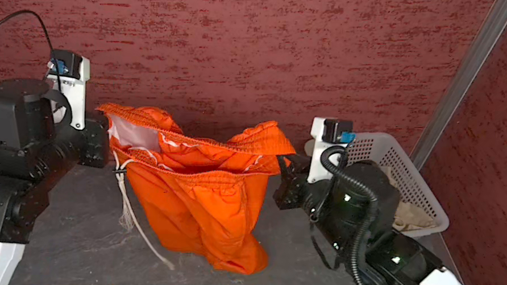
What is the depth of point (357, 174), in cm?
49.9
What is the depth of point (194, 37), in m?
0.951
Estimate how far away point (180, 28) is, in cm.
93.8
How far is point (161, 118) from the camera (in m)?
0.674
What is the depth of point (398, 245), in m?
0.513
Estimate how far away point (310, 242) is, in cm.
62.9
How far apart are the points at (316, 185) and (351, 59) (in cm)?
56.4
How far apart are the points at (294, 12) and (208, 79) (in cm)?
25.2
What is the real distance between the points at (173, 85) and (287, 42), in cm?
30.1
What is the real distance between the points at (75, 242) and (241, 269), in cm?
43.7
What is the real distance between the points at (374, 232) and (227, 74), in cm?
65.4
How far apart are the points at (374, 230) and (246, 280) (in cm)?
52.8
